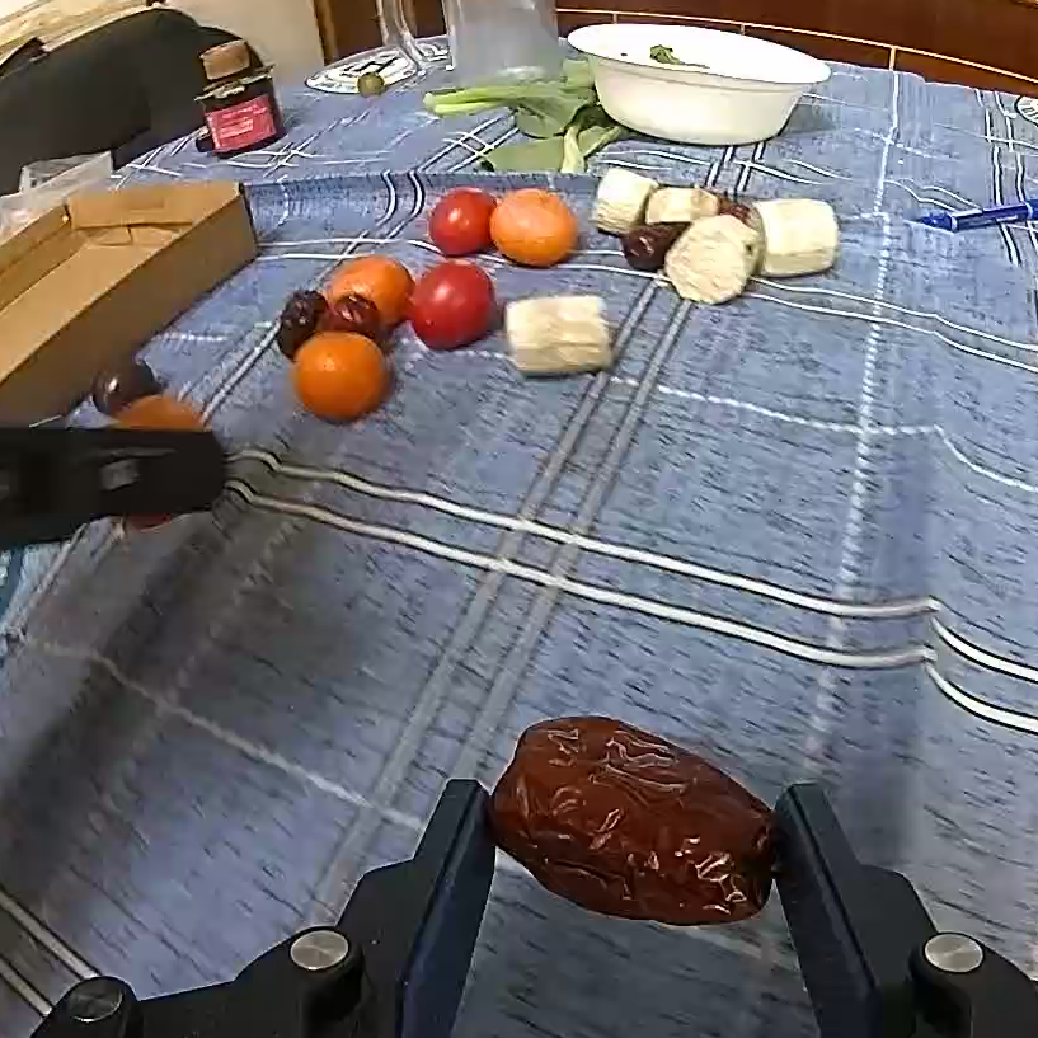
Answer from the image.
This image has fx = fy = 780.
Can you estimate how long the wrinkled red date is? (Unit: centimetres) 4.2 centimetres
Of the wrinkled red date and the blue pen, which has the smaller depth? the wrinkled red date
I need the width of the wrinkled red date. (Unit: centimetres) 2.7 centimetres
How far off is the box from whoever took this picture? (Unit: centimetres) 33.3 centimetres
